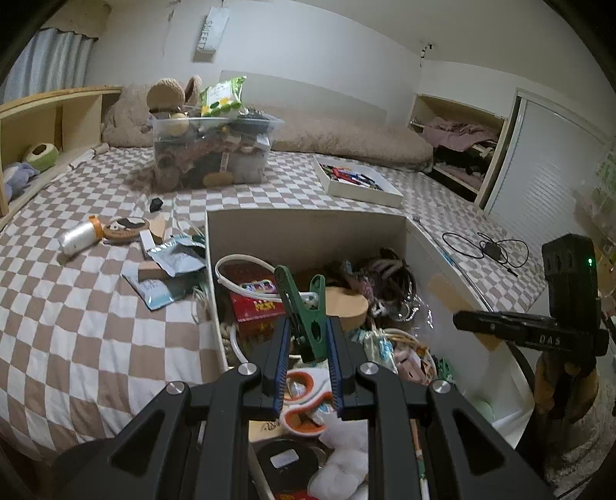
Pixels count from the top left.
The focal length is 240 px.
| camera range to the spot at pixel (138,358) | 7.0in |
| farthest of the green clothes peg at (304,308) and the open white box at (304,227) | the open white box |
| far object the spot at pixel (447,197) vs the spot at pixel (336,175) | the spot at pixel (447,197) |
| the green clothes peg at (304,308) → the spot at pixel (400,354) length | 6.9in |
